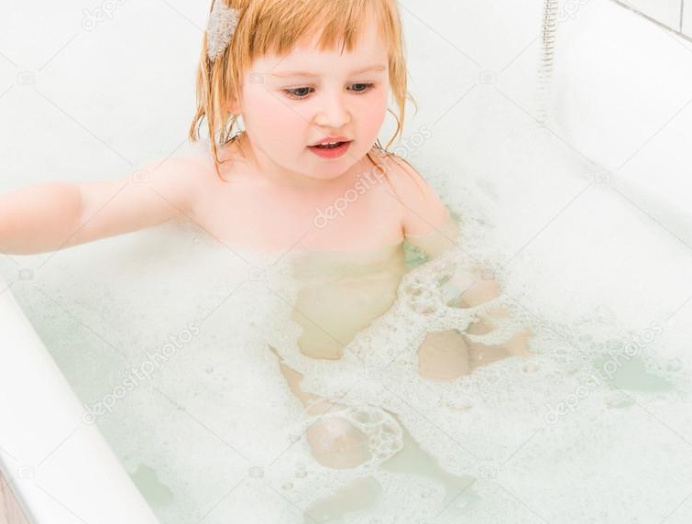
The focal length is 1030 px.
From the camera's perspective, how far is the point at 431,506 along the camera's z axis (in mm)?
951

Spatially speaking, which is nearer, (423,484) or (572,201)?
(423,484)

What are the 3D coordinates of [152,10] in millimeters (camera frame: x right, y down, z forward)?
(-280, -364, 1481)

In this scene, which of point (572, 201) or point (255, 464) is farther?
point (572, 201)

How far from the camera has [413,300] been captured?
1.15 meters

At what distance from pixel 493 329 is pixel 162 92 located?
0.60m

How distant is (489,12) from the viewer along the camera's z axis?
49.9 inches

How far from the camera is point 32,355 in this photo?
2.42 ft

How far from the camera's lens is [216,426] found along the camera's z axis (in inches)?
39.8

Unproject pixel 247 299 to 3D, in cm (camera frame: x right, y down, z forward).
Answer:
(-11, 4, 114)

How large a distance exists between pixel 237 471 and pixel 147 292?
0.86 ft

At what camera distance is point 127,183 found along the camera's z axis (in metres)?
1.08

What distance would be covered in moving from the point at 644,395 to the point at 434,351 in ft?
0.70

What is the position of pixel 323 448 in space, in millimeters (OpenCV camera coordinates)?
(-22, 179, 1003)

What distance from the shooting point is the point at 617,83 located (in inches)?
44.8

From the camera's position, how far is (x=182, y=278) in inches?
45.3

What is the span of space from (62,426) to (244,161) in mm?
512

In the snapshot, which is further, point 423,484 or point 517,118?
point 517,118

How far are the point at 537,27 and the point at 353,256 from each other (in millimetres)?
353

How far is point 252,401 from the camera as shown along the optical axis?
1.05 m

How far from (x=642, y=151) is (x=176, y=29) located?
27.5 inches
